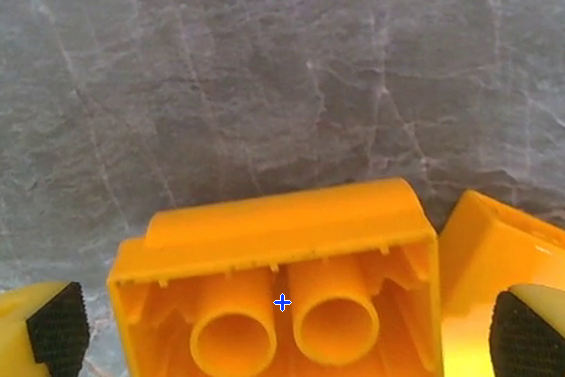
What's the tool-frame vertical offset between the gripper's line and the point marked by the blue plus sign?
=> Target offset 0.2 inches up.
